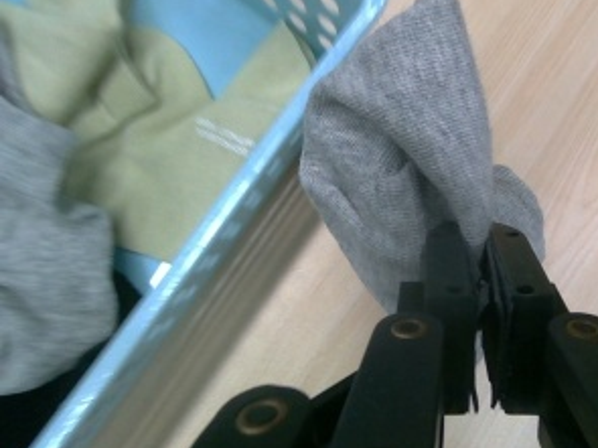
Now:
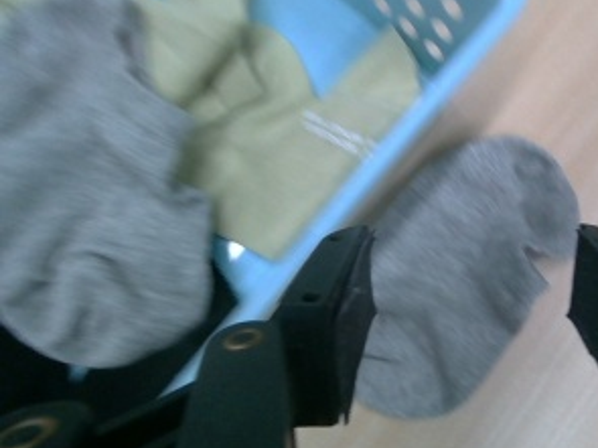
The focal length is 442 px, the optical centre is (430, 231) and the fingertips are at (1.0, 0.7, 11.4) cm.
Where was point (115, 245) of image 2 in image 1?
[7, 271]
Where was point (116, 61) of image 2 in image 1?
out of view
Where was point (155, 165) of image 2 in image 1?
[35, 186]
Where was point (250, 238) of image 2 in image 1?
[157, 248]
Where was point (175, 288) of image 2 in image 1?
[79, 308]
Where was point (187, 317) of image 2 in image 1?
[96, 334]
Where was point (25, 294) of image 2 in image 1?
out of view
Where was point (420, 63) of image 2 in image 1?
[316, 57]
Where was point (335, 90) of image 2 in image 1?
[227, 93]
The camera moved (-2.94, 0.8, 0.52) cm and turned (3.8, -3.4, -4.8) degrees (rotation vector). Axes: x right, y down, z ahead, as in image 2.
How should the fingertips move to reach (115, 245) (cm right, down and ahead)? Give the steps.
Match in image 1: (7, 271)
Lens distortion: small
Corrected for the turn = (7, 271) rotated by (-3.8, 3.4, 4.8) degrees = (50, 265)
Shift in x = 50 - 115 = -65 px
Pixels from centre = 50 - 430 = -380 px
Depth = (focal length * move right - pixels from centre * move ahead) / shift = (442 * (-2.94) - (-380) * 0.52) / (-65) = (-1299.48 - (-197.6)) / (-65) = -1101.88 / (-65) = 17.0 cm
Right of the camera: about -12.3 cm
Down from the camera: about 0.5 cm
From the fingertips = (right, down, depth) - fingertips = (-12.3, 0.5, 17.0) - (1.0, 0.7, 11.4) = (-13.3, -0.2, 5.6) cm
Between the fingers? no
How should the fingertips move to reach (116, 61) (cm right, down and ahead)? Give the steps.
Match in image 1: out of view, so can't triangulate
Depth: about 17.0 cm
Right of the camera = (x - centre x) * depth / focal length = (116 - 430) * 17.0 / 442 = -12.1 cm
Down from the camera = (y - centre y) * depth / focal length = (61 - 231) * 17.0 / 442 = -6.5 cm
From the fingertips = (right, down, depth) - fingertips = (-12.1, -6.5, 17.0) - (1.0, 0.7, 11.4) = (-13.1, -7.2, 5.6) cm
Between the fingers? no
